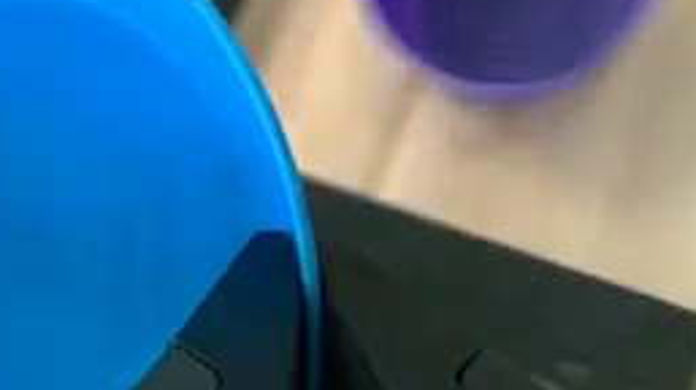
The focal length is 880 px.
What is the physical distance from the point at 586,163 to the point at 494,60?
0.199 ft

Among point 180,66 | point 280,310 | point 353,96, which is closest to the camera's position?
point 280,310

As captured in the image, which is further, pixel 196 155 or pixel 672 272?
pixel 672 272

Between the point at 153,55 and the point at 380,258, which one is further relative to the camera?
the point at 380,258

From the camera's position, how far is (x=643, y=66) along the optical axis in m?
0.395

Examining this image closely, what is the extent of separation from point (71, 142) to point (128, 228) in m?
0.017

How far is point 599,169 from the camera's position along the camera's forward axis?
1.264 feet

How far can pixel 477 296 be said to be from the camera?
243mm

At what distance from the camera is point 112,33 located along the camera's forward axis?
0.438ft

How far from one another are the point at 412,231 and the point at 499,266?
0.025 m

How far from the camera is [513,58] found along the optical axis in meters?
0.402

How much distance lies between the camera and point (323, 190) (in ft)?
0.849

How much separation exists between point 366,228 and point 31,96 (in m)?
0.131

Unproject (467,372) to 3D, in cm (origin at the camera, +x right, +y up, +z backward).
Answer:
(0.9, -1.4, -7.3)

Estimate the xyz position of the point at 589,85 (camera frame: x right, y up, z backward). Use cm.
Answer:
(10.4, 4.9, -39.6)

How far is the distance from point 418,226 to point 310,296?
0.535 ft

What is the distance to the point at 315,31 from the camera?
425 millimetres

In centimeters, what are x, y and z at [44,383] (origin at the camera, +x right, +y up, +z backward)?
(-5.0, -3.1, -14.3)

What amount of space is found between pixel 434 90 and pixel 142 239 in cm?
28.2

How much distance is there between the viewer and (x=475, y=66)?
15.87 inches

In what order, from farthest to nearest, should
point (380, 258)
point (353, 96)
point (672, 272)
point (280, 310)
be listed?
point (353, 96)
point (672, 272)
point (380, 258)
point (280, 310)

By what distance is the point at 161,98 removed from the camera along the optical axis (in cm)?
13.5

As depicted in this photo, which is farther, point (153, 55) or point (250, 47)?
point (250, 47)
